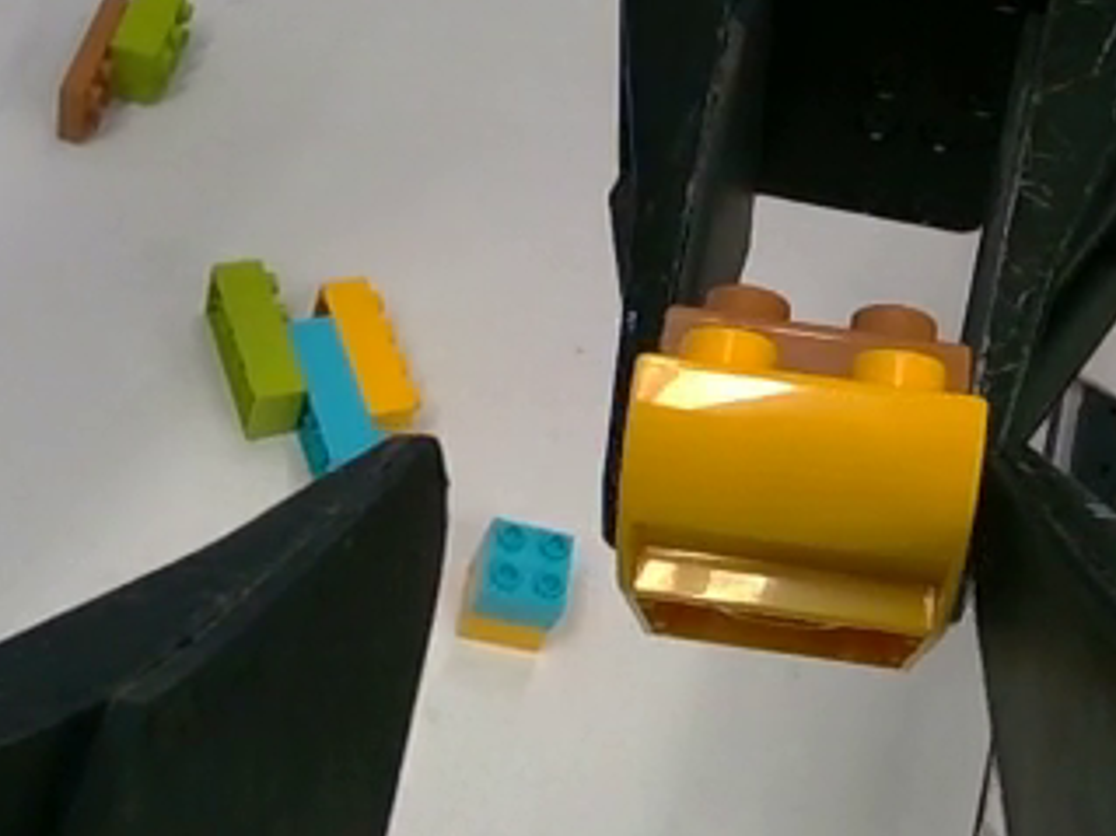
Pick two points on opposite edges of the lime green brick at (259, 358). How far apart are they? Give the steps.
Real size ~ 6.8 cm
Edges: (229, 264), (282, 430)
Size in the image = sqrt((282 - 229)**2 + (430 - 264)**2) = 174 px
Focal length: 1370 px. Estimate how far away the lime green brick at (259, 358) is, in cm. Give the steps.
Depth = focal length * real size / size in the image = 1370 * 6.8 / 174 = 53.5 cm
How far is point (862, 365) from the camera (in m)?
0.124
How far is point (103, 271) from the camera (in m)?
0.542
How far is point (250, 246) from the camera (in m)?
0.576
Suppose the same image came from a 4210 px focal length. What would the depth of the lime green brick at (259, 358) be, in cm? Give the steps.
Depth = focal length * real size / size in the image = 4210 * 6.8 / 174 = 164.5 cm
